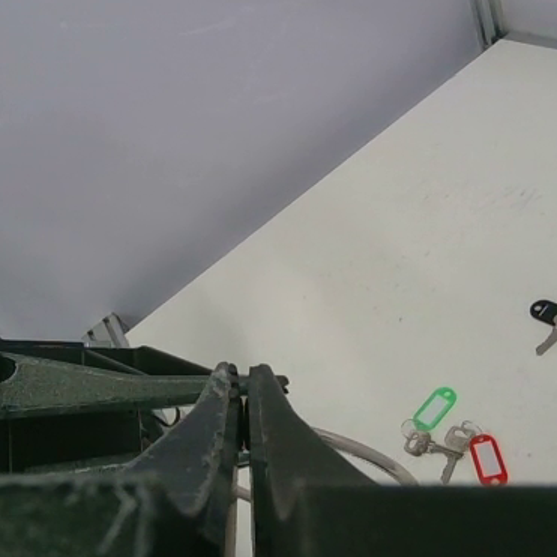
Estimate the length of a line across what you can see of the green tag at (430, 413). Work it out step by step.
True size: about 4.9 cm
Opposite edges: (417, 429), (451, 389)
Size in the image = sqrt((451 - 417)^2 + (429 - 389)^2) = 52 px
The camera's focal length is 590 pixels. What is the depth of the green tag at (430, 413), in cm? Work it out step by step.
Distance from the camera = focal length * true size / size in the image = 590 * 4.9 / 52 = 55.6 cm
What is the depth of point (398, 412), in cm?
54.8
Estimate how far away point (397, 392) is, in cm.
56.3
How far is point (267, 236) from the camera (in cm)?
81.5
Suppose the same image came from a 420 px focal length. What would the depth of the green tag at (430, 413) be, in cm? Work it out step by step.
Distance from the camera = focal length * true size / size in the image = 420 * 4.9 / 52 = 39.6 cm
